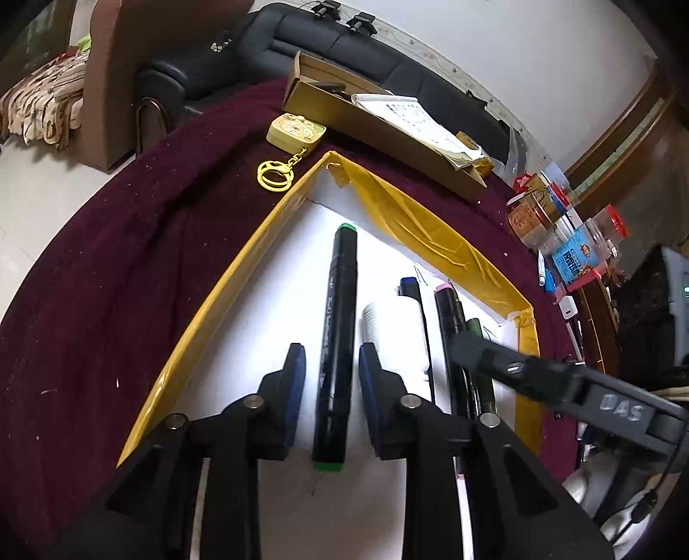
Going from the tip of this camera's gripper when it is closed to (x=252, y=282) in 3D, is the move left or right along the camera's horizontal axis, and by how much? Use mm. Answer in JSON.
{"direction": "left", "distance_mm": 41}

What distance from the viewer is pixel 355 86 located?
1.137 feet

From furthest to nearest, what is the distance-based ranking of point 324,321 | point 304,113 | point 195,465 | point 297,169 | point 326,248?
point 304,113 > point 297,169 > point 326,248 > point 324,321 > point 195,465

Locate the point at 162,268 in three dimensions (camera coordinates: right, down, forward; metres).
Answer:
(-0.085, -0.008, 0.115)

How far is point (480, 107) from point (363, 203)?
156.3cm

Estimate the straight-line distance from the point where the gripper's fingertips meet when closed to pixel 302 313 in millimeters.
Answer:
26

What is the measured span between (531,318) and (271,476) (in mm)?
242

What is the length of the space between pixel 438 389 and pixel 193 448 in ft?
0.481

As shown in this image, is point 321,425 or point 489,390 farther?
point 489,390

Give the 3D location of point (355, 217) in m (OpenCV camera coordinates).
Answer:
(0.017, -0.048, 0.190)

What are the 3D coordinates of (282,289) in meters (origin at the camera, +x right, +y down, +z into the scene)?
(-0.027, 0.003, 0.142)

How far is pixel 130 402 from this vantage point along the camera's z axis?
0.080 m

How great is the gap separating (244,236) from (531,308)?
9.85 inches

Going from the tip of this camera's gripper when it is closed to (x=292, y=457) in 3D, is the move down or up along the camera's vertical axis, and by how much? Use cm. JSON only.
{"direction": "down", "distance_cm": 4.3}

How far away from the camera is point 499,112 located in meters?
1.147

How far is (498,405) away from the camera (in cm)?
16.6

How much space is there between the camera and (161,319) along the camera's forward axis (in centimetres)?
10.4

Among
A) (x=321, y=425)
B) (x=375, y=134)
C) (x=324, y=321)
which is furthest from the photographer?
(x=375, y=134)

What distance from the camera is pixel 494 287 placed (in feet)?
0.661

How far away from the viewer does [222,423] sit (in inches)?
2.61

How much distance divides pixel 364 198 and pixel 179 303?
5.37 inches

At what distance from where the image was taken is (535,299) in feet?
1.097

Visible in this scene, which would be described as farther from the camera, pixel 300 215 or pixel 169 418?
pixel 300 215

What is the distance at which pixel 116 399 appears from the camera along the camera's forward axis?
0.077 m

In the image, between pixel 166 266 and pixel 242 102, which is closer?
pixel 166 266

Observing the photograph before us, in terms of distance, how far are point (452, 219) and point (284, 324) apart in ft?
0.840

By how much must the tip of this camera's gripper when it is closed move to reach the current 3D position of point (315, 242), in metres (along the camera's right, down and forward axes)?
(-0.010, -0.061, 0.038)
